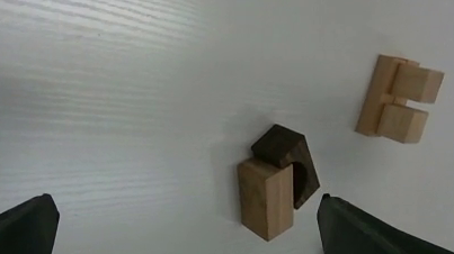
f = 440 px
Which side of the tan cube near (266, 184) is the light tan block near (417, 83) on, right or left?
right
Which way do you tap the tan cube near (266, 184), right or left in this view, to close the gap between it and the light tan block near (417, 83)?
right
